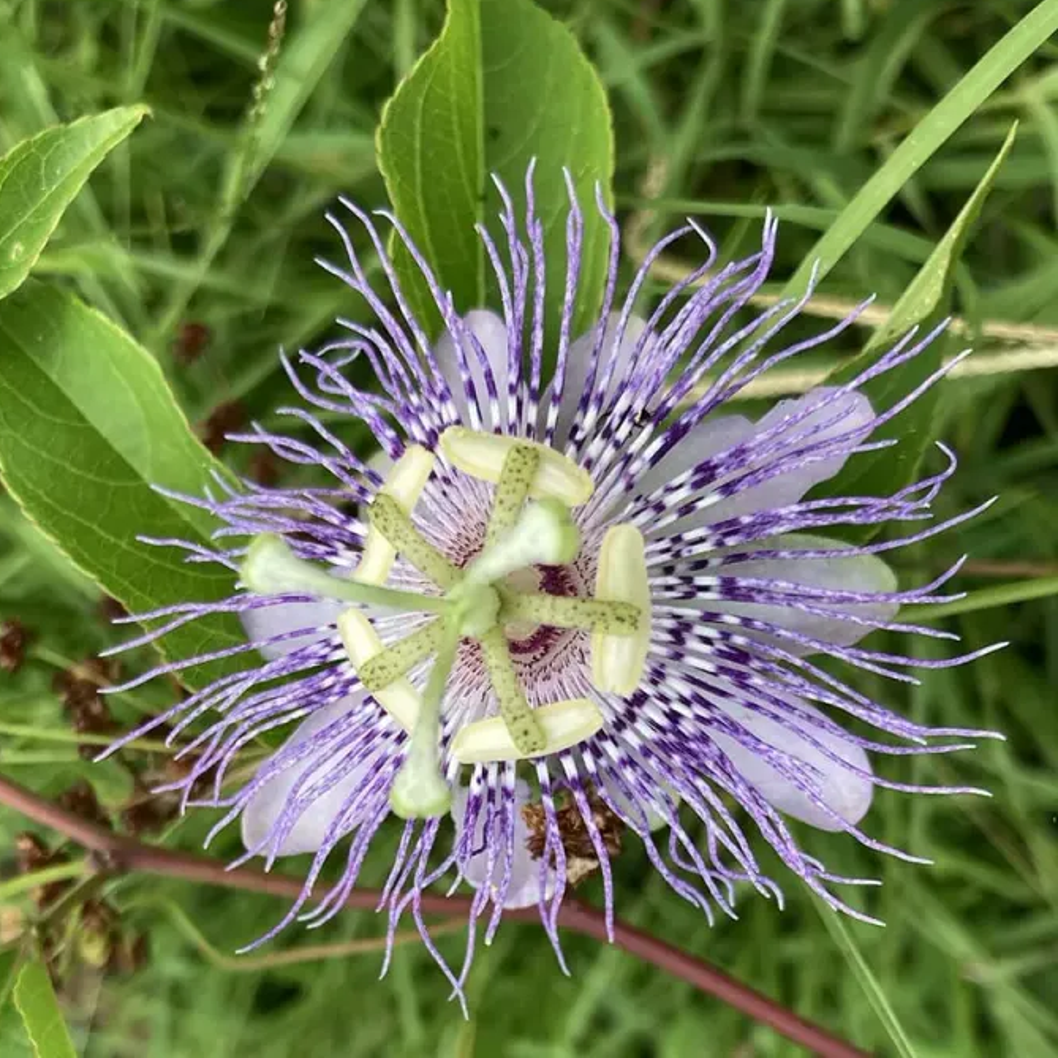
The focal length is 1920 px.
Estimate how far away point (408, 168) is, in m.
0.17
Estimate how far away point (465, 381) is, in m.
0.16
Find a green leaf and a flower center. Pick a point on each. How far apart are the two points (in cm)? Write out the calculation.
Green leaf: pixel (97, 451), depth ≈ 16.7 cm
Flower center: pixel (479, 608), depth ≈ 14.3 cm
Gap across the image ≈ 3.5 cm
Depth gap = 16.7 − 14.3 = 2.4 cm
Straight-line distance = √(gap across the image² + depth gap²) = √(3.5² + 2.4²) = 4.2 cm
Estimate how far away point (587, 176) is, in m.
0.17
